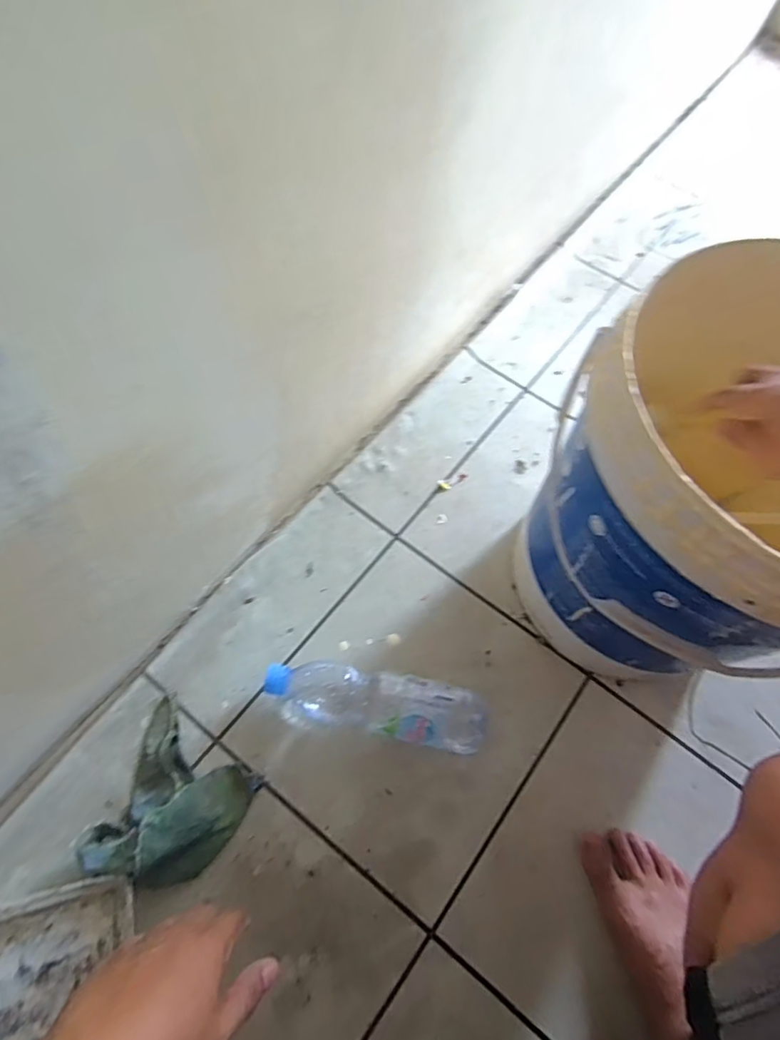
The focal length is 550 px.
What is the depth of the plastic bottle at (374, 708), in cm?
59.2
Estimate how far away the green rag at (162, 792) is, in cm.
54.7
